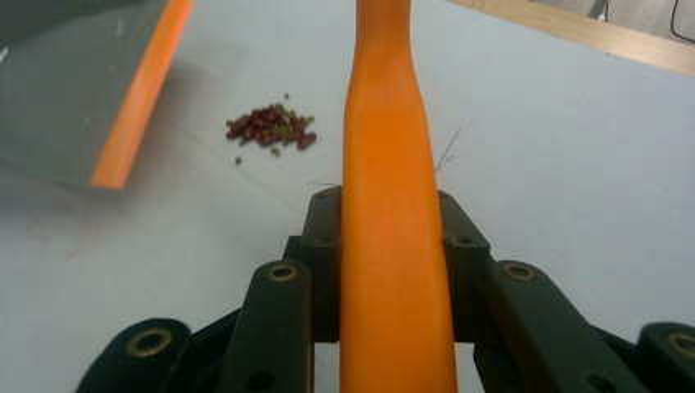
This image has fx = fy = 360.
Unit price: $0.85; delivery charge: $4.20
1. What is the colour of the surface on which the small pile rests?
The surface is a pale greyish white.
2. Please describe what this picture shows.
A black gripper holds an orange handle above a pale surface, with a small pile of reddish-brown and green beans beyond it and a grey object with an orange edge at the upper left.
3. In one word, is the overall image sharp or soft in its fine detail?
Soft
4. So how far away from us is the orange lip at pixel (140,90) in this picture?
8.8 inches
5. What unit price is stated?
$0.85 per unit
